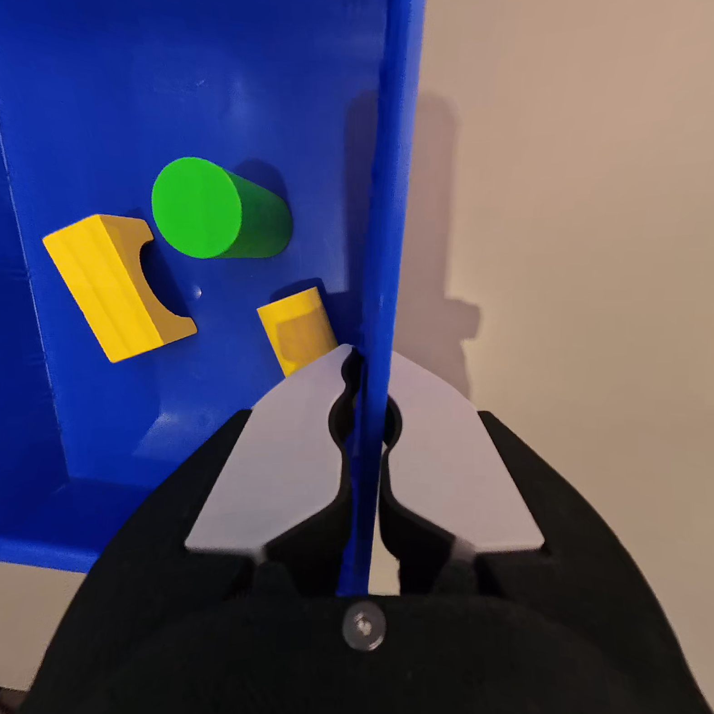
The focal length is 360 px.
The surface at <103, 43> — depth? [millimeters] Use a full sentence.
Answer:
Along the camera's viewing axis, the surface at <103, 43> is 168mm out.
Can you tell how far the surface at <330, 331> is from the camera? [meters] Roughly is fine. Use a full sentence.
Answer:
The depth of the surface at <330, 331> is 0.18m.
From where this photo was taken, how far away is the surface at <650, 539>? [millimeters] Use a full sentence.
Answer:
The surface at <650, 539> appears at a camera distance of 205mm.
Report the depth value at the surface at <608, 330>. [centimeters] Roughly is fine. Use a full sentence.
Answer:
Measured from the camera, the surface at <608, 330> is 18cm away.
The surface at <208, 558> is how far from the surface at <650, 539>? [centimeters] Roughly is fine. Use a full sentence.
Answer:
The distance separating the surface at <650, 539> and the surface at <208, 558> is roughly 26cm.
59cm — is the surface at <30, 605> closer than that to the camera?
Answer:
yes
